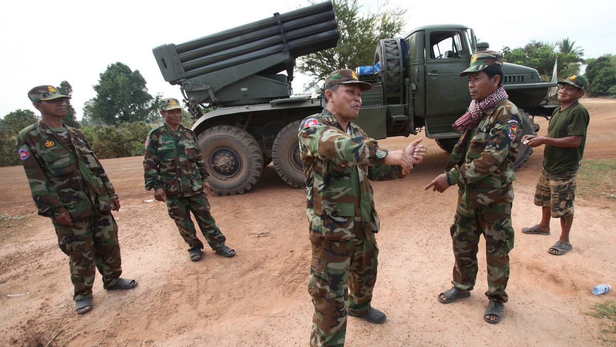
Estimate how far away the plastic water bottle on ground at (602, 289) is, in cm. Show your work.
Opposite edges: (591, 291), (610, 286)
True size ≈ 16.7 cm
Size in pixels = √((610 − 591)² + (291 − 286)²) = 20 px
Focal length ≈ 310 px
Distance = focal length × true size / size in pixels = 310 × 16.7 / 20 = 258.9 cm
